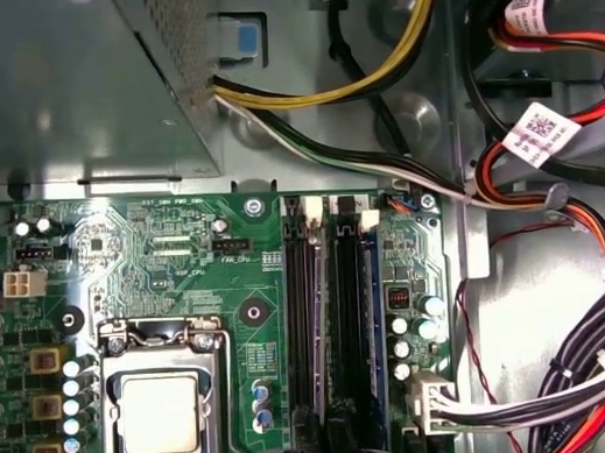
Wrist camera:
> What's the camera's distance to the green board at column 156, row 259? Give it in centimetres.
18.9 cm
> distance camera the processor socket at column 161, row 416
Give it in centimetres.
17.7 cm
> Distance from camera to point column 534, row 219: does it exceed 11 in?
No
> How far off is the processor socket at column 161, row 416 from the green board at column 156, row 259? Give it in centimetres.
6.2 cm
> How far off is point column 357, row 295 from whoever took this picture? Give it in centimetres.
17.5 cm
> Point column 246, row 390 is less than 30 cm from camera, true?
Yes
